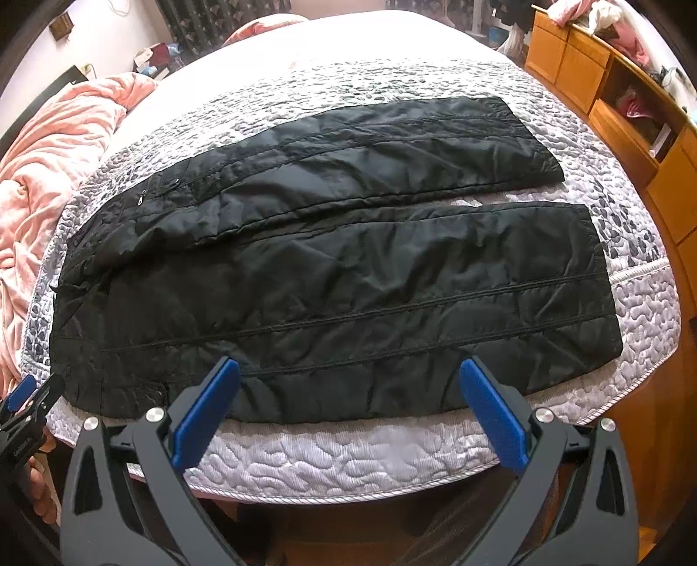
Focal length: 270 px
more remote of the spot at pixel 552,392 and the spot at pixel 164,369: the spot at pixel 164,369
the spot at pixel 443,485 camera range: 0.204 m
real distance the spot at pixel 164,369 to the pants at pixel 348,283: 0.235 m
